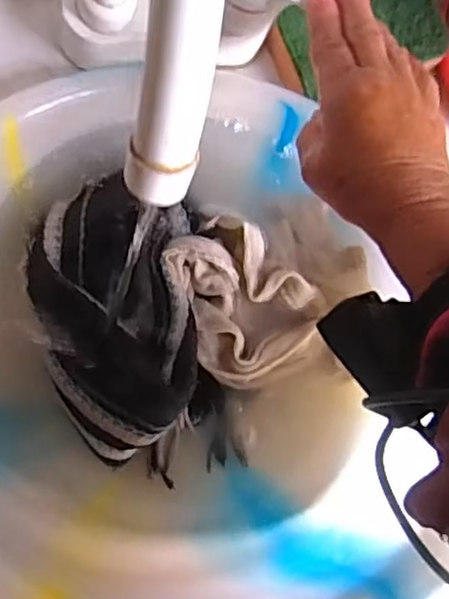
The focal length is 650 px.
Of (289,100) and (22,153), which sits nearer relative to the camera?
(22,153)

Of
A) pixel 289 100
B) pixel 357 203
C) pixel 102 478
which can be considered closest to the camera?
pixel 357 203

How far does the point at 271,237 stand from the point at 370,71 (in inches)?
5.65

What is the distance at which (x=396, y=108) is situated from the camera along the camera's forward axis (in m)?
0.352

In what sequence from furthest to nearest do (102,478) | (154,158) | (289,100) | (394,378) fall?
(289,100)
(102,478)
(394,378)
(154,158)

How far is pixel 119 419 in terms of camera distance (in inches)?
15.38

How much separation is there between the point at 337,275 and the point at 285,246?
4.5 cm

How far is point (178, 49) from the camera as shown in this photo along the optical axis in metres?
0.187

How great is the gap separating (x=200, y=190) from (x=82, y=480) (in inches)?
8.21

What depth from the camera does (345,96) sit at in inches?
14.42

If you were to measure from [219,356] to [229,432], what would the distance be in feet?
0.171

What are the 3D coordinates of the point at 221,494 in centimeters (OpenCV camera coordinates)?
(-0.2, 13.0, 42.4)

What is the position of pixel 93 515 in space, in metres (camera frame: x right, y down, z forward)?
(-0.084, 0.138, 0.397)

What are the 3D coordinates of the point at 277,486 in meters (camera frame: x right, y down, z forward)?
(0.035, 0.125, 0.431)

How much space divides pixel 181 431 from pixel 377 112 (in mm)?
226

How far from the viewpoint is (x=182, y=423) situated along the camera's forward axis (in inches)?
16.90

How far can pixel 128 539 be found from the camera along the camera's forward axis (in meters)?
0.397

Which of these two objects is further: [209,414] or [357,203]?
[209,414]

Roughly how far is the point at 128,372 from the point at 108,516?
0.317 ft

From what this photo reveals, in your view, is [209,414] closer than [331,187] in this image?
No

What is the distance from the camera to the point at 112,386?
390mm

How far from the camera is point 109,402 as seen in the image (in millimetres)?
390

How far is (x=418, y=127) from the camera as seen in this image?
1.175ft
